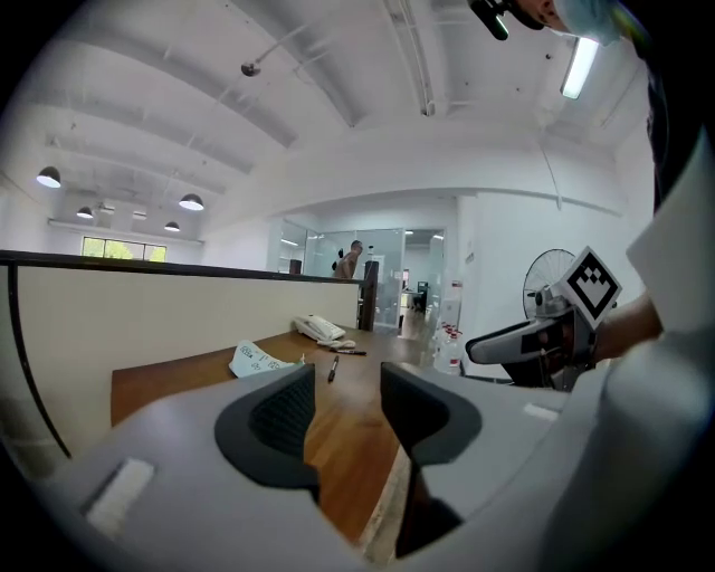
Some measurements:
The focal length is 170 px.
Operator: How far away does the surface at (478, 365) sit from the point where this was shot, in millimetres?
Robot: 1529 mm from the camera.
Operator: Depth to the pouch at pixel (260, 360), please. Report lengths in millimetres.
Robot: I'd estimate 405 mm.
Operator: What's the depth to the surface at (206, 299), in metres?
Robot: Roughly 0.436 m from the viewpoint.
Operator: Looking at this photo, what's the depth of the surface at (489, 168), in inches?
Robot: Looks like 56.6 in.
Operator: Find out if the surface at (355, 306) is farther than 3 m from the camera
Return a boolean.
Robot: False
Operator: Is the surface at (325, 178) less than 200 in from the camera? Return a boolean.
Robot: True
